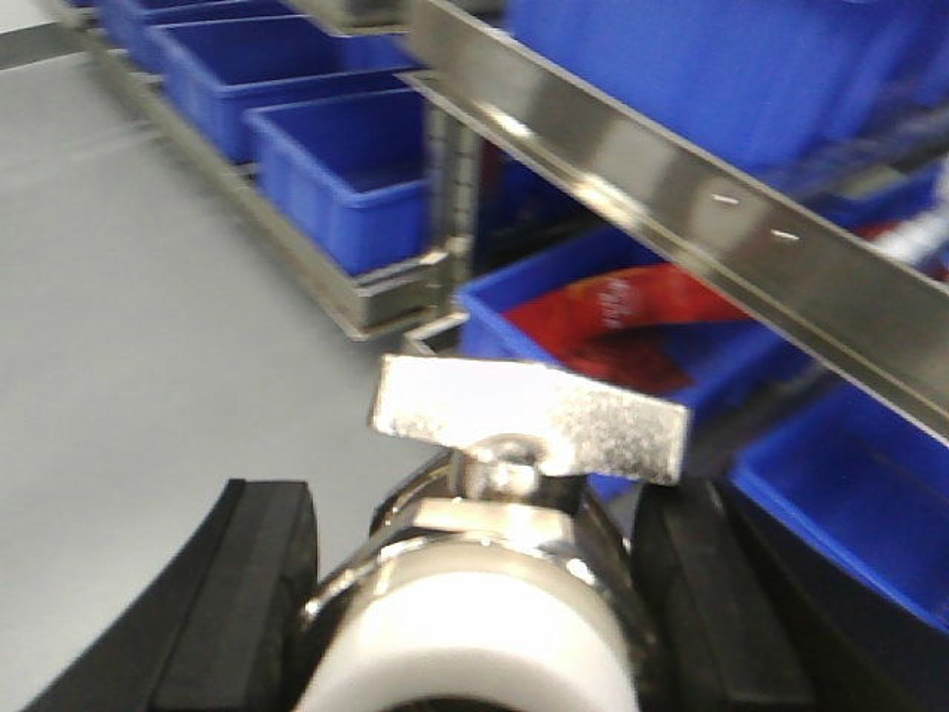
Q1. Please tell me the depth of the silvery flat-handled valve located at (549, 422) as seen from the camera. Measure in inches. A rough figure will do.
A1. About 4 in from the camera.

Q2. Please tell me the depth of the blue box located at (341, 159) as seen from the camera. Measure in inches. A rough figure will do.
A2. About 60 in from the camera.

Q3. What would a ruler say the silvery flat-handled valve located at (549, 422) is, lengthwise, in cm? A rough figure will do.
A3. close to 5 cm

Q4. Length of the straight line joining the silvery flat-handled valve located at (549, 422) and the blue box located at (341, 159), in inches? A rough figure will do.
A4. The distance is about 59 in.

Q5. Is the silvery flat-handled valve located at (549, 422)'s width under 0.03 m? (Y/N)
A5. Y

